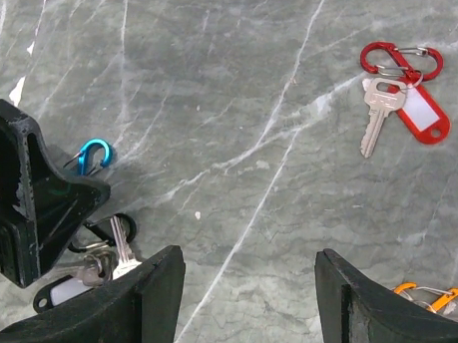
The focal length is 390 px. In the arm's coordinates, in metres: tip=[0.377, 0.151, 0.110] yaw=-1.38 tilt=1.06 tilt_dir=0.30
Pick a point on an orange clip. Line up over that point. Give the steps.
Orange clip: pixel (448, 295)
Going straight down, the gripper lands at: (288, 261)
Error right in the picture: about 0.093 m
Error up in the picture: about -0.020 m
Picture right, in the arm's axes = (cos(yaw), sin(yaw)) = (cos(-1.38), sin(-1.38)) = (0.190, -0.982)
Picture up, in the arm's axes = (-sin(yaw), cos(yaw)) = (0.982, 0.190)
Move = error right * picture right + error up * picture up = 0.093 * (0.190, -0.982) + (-0.020) * (0.982, 0.190) = (-0.002, -0.095) m
New position = tip + move = (0.377, 0.151) + (-0.002, -0.095) = (0.375, 0.056) m
Length of the move = sqrt((-0.002)^2 + (-0.095)^2) = 0.095 m
Lined up before moving (within 0.02 m)? 0.095 >= 0.02, so no
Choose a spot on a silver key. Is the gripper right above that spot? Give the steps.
Silver key: pixel (381, 101)
Going straight down, the gripper lands at: (288, 261)
Error right in the picture: about 0.060 m
Error up in the picture: about 0.101 m
Picture right, in the arm's axes = (cos(yaw), sin(yaw)) = (cos(-1.38), sin(-1.38)) = (0.190, -0.982)
Picture up, in the arm's axes = (-sin(yaw), cos(yaw)) = (0.982, 0.190)
Move = error right * picture right + error up * picture up = 0.060 * (0.190, -0.982) + 0.101 * (0.982, 0.190) = (0.111, -0.040) m
New position = tip + move = (0.377, 0.151) + (0.111, -0.040) = (0.488, 0.111) m
Length of the move = sqrt(0.111^2 + (-0.040)^2) = 0.118 m
Lined up (within 0.02 m)? 0.118 >= 0.02, so no
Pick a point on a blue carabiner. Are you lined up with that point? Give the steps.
Blue carabiner: pixel (91, 146)
Going straight down, the gripper lands at: (288, 261)
Error right in the picture: about -0.142 m
Error up in the picture: about 0.082 m
Picture right, in the arm's axes = (cos(yaw), sin(yaw)) = (cos(-1.38), sin(-1.38)) = (0.190, -0.982)
Picture up, in the arm's axes = (-sin(yaw), cos(yaw)) = (0.982, 0.190)
Move = error right * picture right + error up * picture up = -0.142 * (0.190, -0.982) + 0.082 * (0.982, 0.190) = (0.054, 0.155) m
New position = tip + move = (0.377, 0.151) + (0.054, 0.155) = (0.431, 0.306) m
Length of the move = sqrt(0.054^2 + 0.155^2) = 0.164 m
Lined up (within 0.02 m)? 0.164 >= 0.02, so no
